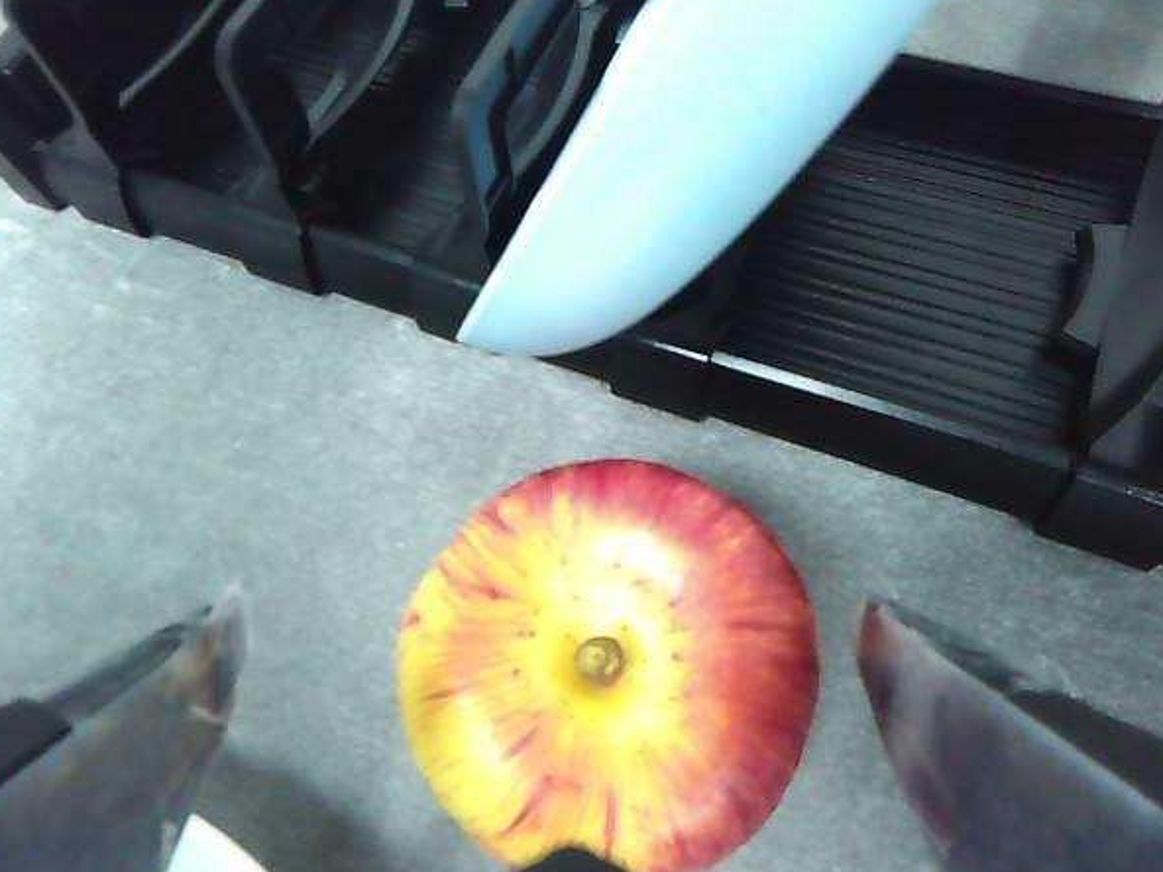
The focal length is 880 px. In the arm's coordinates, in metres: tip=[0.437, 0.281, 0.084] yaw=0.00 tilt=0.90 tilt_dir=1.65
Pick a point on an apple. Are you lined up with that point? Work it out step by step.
Apple: pixel (606, 658)
Going straight down, the gripper lands at: (557, 619)
Gap right in the image ≈ 0.008 m
Gap up in the image ≈ -0.006 m
Image right, in the arm's axes = (cos(yaw), sin(yaw)) = (cos(0.00), sin(0.00)) = (1.000, 0.000)
Image up, in the arm's axes = (-sin(yaw), cos(yaw)) = (0.000, 1.000)
Move = gap right * image right + gap up * image up = 0.008 * (1.000, 0.000) + (-0.006) * (0.000, 1.000) = (0.008, -0.006) m
Goal = tip + move = (0.437, 0.281) + (0.008, -0.006) = (0.445, 0.275) m
Distance to move = sqrt(0.008^2 + (-0.006)^2) = 0.010 m
Lined up (within 0.02 m)? 0.010 < 0.02, so yes
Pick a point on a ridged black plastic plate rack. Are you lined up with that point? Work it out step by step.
Ridged black plastic plate rack: pixel (896, 356)
Going straight down, the gripper lands at: (557, 619)
Gap right in the image ≈ 0.076 m
Gap up in the image ≈ 0.081 m
Image right, in the arm's axes = (cos(yaw), sin(yaw)) = (cos(0.00), sin(0.00)) = (1.000, 0.000)
Image up, in the arm's axes = (-sin(yaw), cos(yaw)) = (0.000, 1.000)
Move = gap right * image right + gap up * image up = 0.076 * (1.000, 0.000) + 0.081 * (0.000, 1.000) = (0.076, 0.081) m
Goal = tip + move = (0.437, 0.281) + (0.076, 0.081) = (0.513, 0.362) m
Distance to move = sqrt(0.076^2 + 0.081^2) = 0.111 m
Lined up (within 0.02 m)? 0.111 >= 0.02, so no
